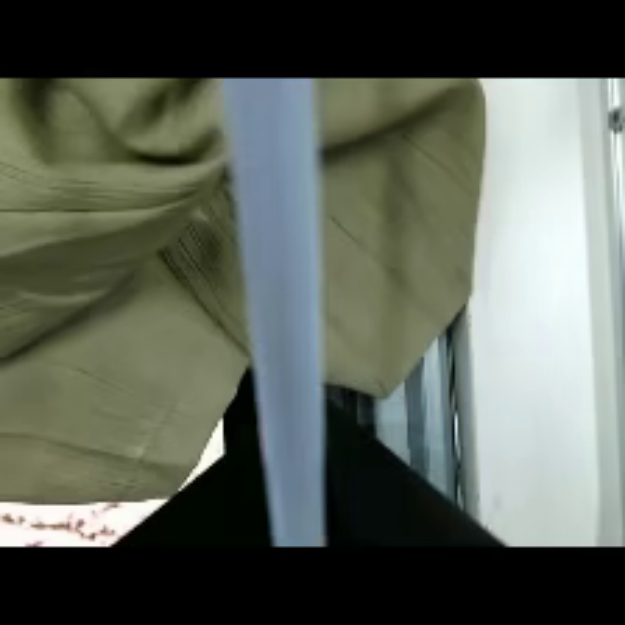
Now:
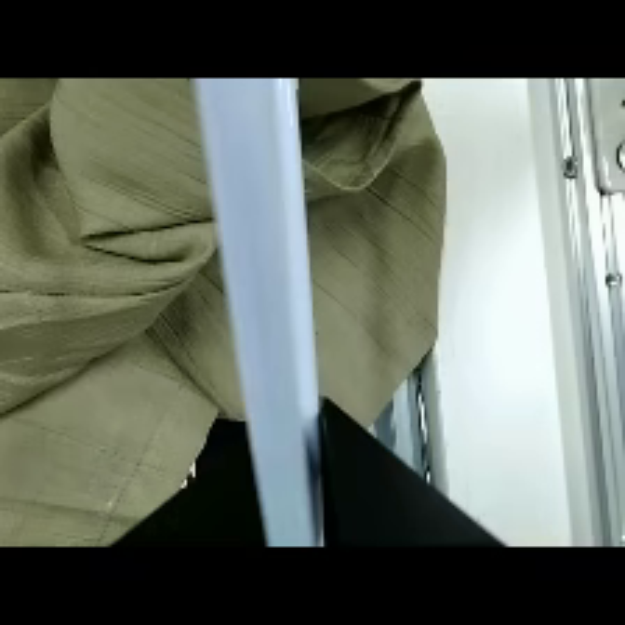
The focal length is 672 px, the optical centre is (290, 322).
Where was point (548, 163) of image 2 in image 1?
[592, 117]
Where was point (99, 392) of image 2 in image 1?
[129, 335]
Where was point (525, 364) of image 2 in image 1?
[561, 323]
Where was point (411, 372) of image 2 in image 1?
[444, 331]
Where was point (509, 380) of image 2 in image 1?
[543, 339]
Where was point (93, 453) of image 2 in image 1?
[122, 397]
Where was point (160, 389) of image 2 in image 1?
[190, 334]
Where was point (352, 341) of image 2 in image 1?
[385, 294]
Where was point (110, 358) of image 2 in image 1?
[140, 301]
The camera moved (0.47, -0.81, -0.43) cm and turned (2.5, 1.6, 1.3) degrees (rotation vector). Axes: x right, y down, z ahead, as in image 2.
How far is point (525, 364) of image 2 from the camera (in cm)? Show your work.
In image 1: (561, 323)
Lens distortion: small
Corrected for the turn = (561, 323) rotated by (-2.5, -1.6, -1.3) degrees = (540, 346)
Shift in y = 346 - 364 = -18 px
Pixels from centre = 346 - 322 = 24 px
Depth = (focal length * move down - pixels from centre * move ahead) / shift = (672 * (-0.81) - 24 * (-0.43)) / (-18) = (-544.32 - (-10.32)) / (-18) = -534 / (-18) = 29.7 cm
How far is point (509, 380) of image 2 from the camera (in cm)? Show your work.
In image 1: (543, 339)
Lens distortion: small
Corrected for the turn = (543, 339) rotated by (-2.5, -1.6, -1.3) degrees = (523, 363)
Shift in y = 363 - 380 = -17 px
Pixels from centre = 363 - 322 = 41 px
Depth = (focal length * move down - pixels from centre * move ahead) / shift = (672 * (-0.81) - 41 * (-0.43)) / (-17) = (-544.32 - (-17.63)) / (-17) = -526.69 / (-17) = 31.0 cm
